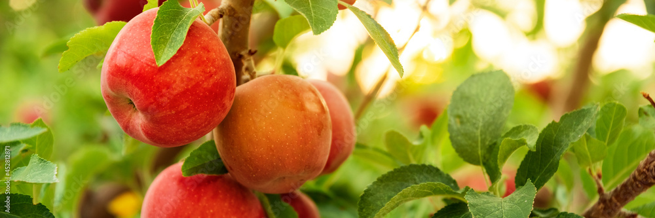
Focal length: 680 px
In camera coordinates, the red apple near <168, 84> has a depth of 15 inches.
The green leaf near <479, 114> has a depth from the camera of 18 inches.
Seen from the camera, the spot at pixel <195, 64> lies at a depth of 15 inches.
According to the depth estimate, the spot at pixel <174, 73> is 15 inches from the camera.
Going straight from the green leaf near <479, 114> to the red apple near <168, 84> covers 8 inches.
